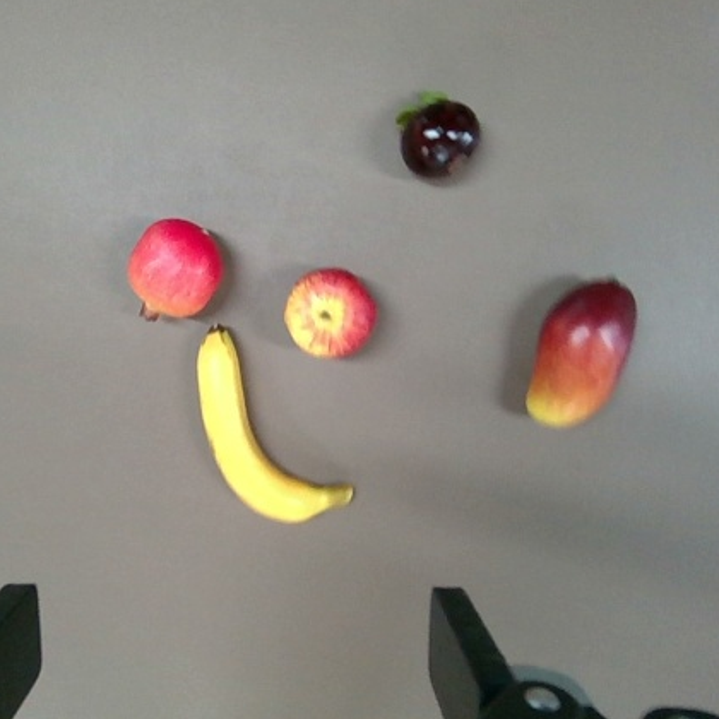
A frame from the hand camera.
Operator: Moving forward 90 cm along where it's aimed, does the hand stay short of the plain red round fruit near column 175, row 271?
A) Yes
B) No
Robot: B) No
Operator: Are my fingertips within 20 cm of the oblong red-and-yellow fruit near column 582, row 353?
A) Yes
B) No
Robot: B) No
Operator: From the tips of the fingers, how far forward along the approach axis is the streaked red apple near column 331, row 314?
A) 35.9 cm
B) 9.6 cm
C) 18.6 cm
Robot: A) 35.9 cm
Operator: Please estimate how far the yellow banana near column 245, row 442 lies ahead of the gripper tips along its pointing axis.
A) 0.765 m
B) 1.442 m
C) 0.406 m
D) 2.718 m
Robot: C) 0.406 m
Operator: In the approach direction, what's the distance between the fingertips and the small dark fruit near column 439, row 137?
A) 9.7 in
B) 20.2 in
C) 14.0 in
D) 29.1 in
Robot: C) 14.0 in
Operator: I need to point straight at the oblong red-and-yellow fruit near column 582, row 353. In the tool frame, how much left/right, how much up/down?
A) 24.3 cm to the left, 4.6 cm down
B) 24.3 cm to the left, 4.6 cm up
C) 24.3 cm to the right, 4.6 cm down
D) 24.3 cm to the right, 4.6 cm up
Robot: D) 24.3 cm to the right, 4.6 cm up
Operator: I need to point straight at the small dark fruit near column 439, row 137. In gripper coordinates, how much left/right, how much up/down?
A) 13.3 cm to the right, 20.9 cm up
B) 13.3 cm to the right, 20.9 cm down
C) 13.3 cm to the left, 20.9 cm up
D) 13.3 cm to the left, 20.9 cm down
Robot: A) 13.3 cm to the right, 20.9 cm up
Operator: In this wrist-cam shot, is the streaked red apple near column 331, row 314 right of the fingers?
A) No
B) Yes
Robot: B) Yes
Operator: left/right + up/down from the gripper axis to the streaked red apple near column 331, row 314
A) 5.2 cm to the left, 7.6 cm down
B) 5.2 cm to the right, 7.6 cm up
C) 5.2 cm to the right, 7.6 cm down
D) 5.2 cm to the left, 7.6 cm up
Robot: B) 5.2 cm to the right, 7.6 cm up
